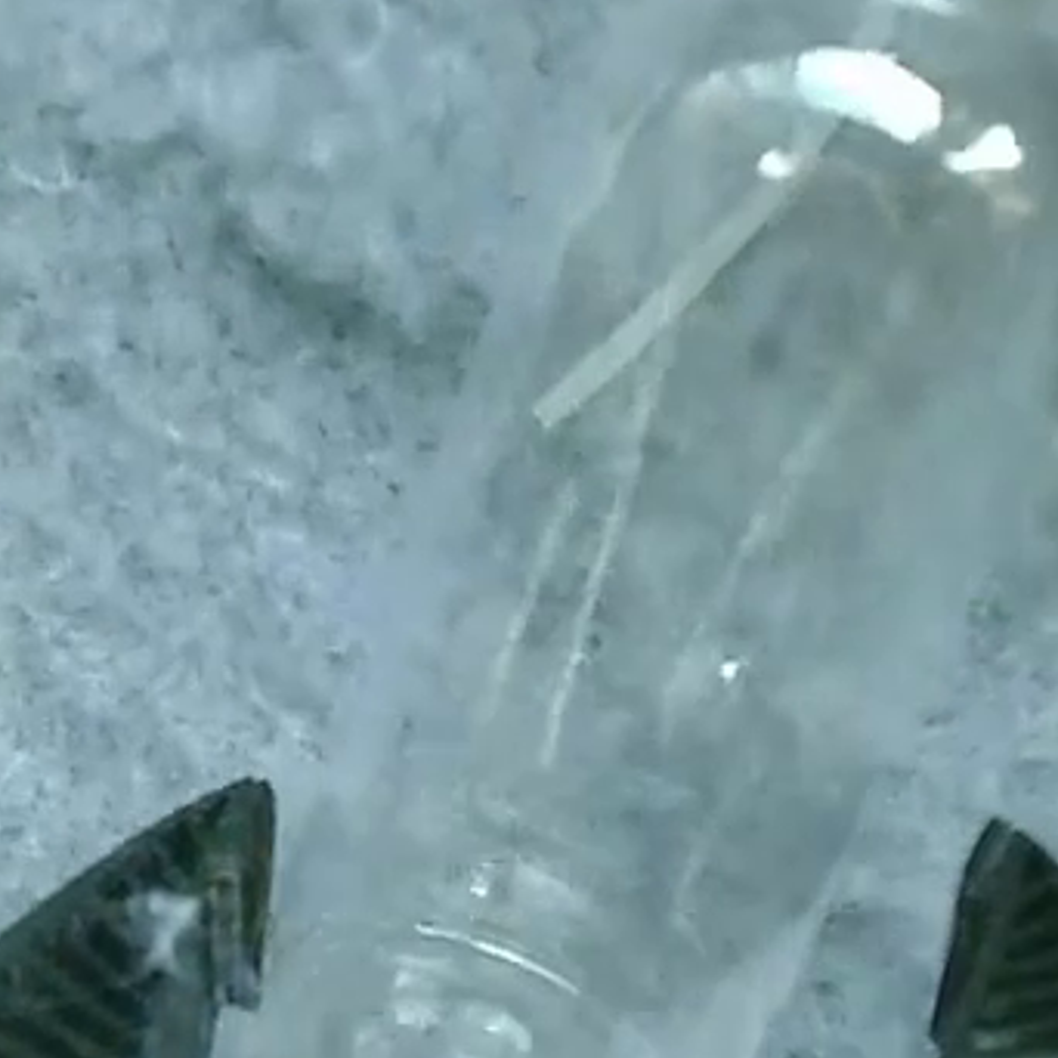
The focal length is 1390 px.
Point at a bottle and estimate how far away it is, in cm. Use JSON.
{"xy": [725, 490], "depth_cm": 12.6}
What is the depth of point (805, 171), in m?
0.121
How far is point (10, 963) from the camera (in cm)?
9.9
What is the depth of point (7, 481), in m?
0.148
